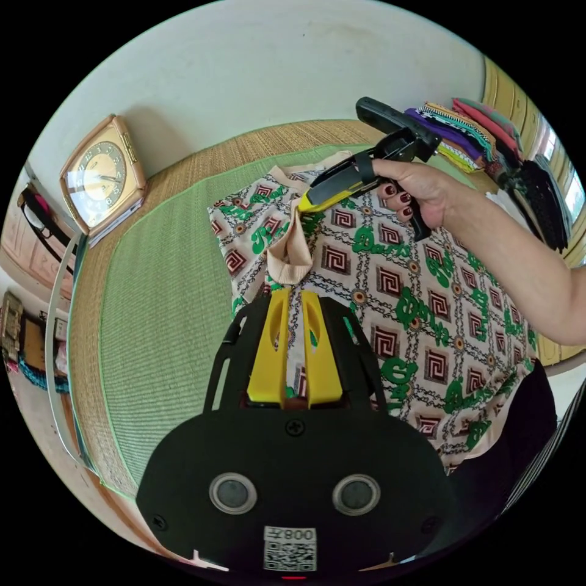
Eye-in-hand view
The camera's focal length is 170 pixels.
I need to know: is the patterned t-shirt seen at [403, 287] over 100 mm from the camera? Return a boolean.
true
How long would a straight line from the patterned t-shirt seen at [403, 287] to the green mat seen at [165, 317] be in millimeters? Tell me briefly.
Best guess: 364 mm.
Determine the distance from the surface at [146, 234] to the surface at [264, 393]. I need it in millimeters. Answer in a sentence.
They're about 475 mm apart.
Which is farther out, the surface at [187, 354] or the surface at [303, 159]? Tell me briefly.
The surface at [303, 159], by depth.
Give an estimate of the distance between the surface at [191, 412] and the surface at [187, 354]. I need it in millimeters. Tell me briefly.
Looks like 82 mm.
